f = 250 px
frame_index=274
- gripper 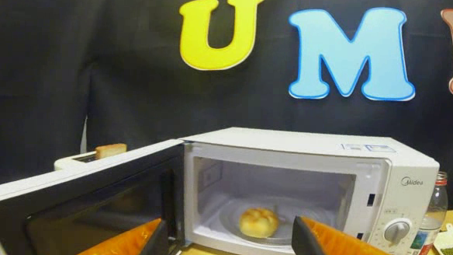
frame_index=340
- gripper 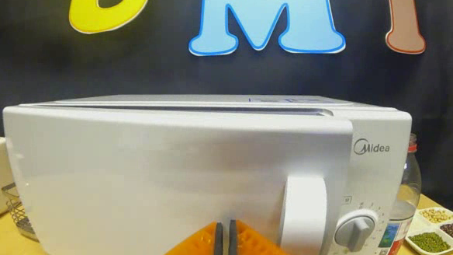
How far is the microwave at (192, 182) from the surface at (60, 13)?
Around 75.5 cm

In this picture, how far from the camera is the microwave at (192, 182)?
Around 13.7 cm

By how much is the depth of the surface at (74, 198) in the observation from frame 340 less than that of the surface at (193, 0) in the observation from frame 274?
63.5 cm

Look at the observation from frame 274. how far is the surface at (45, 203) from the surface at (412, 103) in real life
Around 74.2 cm

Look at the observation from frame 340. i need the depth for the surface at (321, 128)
Around 12.0 cm

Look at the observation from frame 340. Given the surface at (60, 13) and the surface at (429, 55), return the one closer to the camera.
The surface at (429, 55)

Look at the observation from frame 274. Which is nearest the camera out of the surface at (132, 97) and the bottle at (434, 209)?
The bottle at (434, 209)

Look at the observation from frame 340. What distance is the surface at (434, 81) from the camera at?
Around 48.2 cm

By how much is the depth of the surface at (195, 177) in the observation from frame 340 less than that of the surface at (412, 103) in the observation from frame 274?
39.7 cm

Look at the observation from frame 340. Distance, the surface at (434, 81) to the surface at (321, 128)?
Around 62.0 cm

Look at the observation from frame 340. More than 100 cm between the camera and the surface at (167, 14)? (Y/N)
N

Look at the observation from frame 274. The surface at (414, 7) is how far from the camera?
Around 49.5 cm

